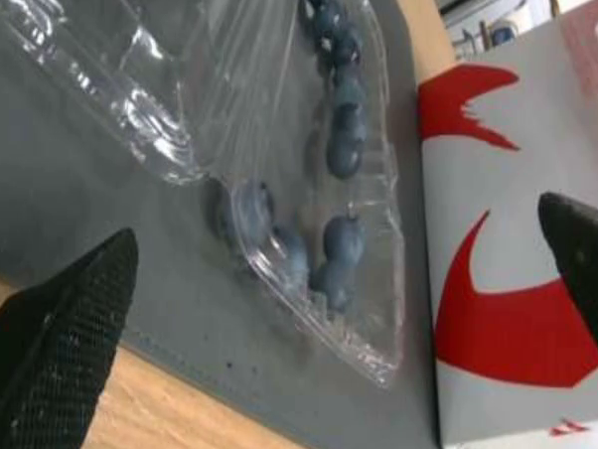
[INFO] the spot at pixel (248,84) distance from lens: 20.8 centimeters.
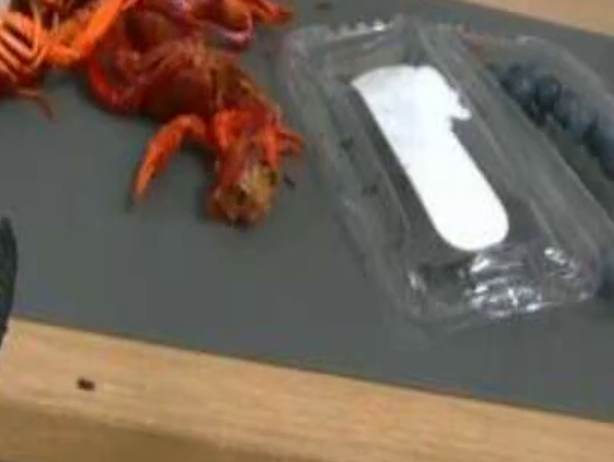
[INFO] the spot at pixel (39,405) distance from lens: 23.5 centimeters.
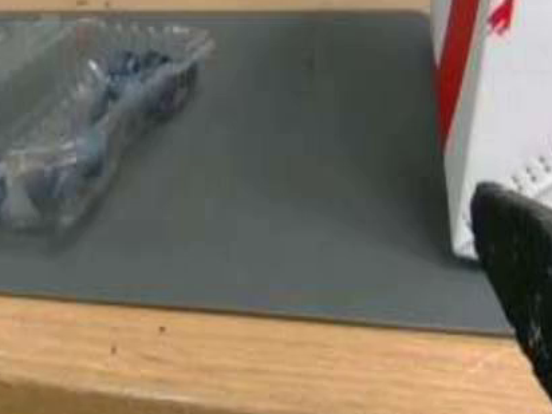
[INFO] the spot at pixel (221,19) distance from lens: 58.3 centimeters.
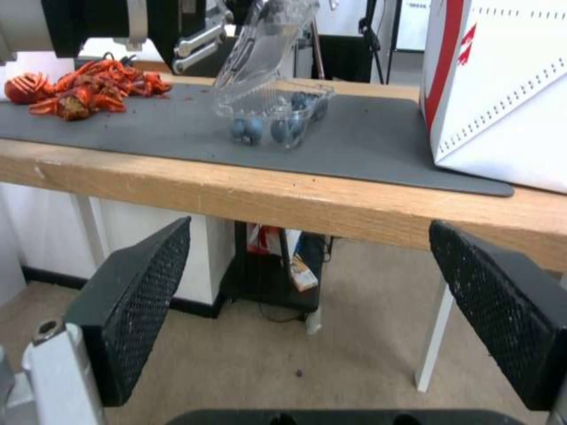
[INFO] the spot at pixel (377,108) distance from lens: 48.8 centimeters.
